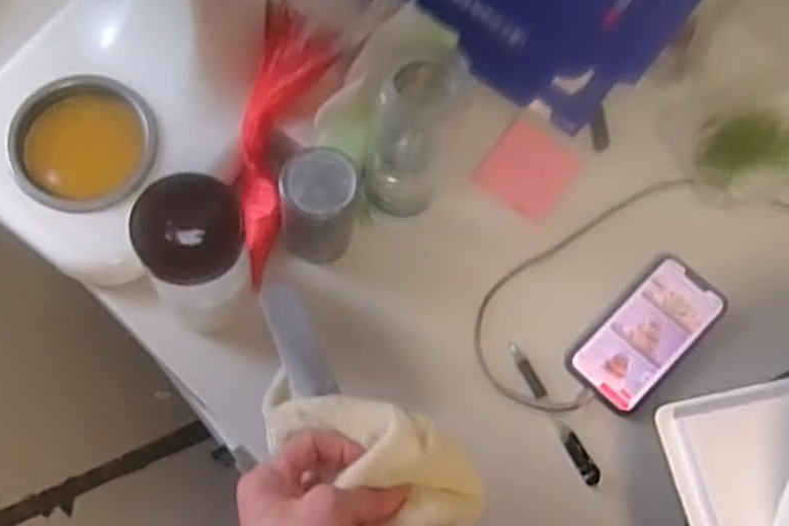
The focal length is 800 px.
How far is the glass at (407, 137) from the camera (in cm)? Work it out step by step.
Edges: (424, 58), (394, 218)
Physical size across the line of sight ≈ 13.6 cm
Apparent size = sqrt((424 - 394)^2 + (218 - 58)^2) = 163 px
Distance from the camera = focal length * physical size / apparent size = 800 * 13.6 / 163 = 66.7 cm
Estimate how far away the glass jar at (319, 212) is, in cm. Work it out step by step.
Edges: (319, 145), (319, 265)
Physical size across the line of sight ≈ 10.1 cm
Apparent size = 265 - 145 = 120 px
Distance from the camera = focal length * physical size / apparent size = 800 * 10.1 / 120 = 67.3 cm
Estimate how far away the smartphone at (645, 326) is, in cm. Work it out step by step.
Edges: (697, 274), (591, 394)
Physical size across the line of sight ≈ 14.2 cm
Apparent size = sqrt((697 - 591)^2 + (394 - 274)^2) = 160 px
Distance from the camera = focal length * physical size / apparent size = 800 * 14.2 / 160 = 71.0 cm
